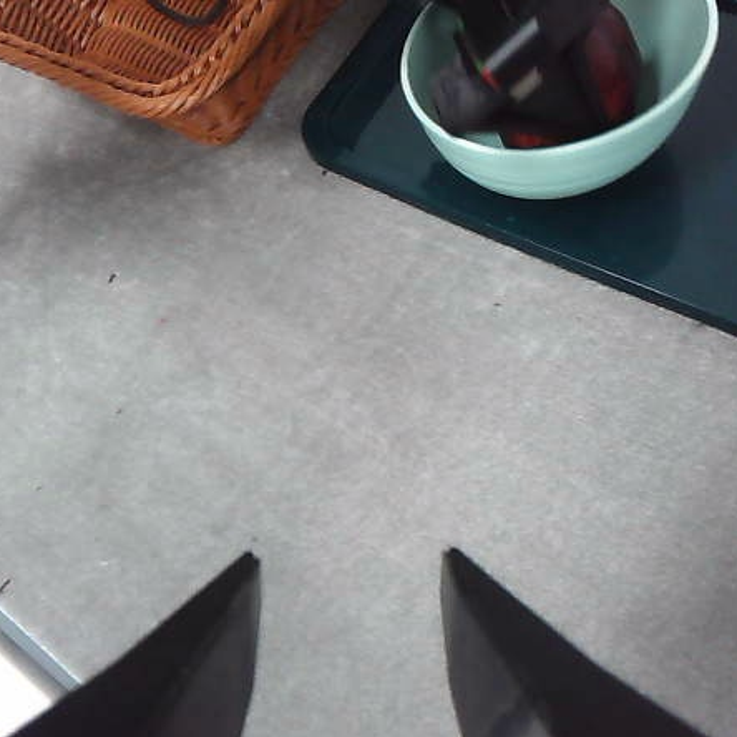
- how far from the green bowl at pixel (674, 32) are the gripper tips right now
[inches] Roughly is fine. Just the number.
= 11
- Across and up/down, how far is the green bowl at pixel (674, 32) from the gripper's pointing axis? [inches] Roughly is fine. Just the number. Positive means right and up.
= 5, 4
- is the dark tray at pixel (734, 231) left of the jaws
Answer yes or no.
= no
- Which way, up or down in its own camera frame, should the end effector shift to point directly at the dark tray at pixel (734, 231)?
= up
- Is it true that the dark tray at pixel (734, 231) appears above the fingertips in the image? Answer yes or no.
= yes
